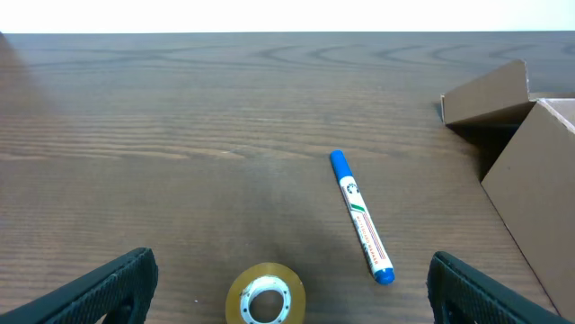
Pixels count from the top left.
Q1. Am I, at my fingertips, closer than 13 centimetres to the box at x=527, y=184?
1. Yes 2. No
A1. 2. No

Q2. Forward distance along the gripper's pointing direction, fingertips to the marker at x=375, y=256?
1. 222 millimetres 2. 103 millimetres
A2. 2. 103 millimetres

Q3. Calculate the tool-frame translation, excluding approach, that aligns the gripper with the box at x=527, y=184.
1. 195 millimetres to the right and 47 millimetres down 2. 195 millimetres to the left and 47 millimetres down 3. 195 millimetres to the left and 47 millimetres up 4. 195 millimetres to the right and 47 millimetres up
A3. 1. 195 millimetres to the right and 47 millimetres down

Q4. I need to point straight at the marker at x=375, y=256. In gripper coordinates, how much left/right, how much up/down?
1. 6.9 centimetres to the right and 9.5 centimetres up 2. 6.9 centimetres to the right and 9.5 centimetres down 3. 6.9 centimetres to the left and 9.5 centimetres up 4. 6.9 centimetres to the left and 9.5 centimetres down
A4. 2. 6.9 centimetres to the right and 9.5 centimetres down

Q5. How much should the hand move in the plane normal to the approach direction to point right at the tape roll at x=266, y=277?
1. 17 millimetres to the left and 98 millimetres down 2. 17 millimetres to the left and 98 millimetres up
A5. 1. 17 millimetres to the left and 98 millimetres down

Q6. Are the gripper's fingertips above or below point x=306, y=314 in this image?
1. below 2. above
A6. 2. above

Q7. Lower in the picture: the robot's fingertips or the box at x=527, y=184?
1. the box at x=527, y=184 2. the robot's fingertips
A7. 2. the robot's fingertips

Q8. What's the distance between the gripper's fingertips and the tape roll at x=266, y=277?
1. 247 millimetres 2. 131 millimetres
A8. 2. 131 millimetres

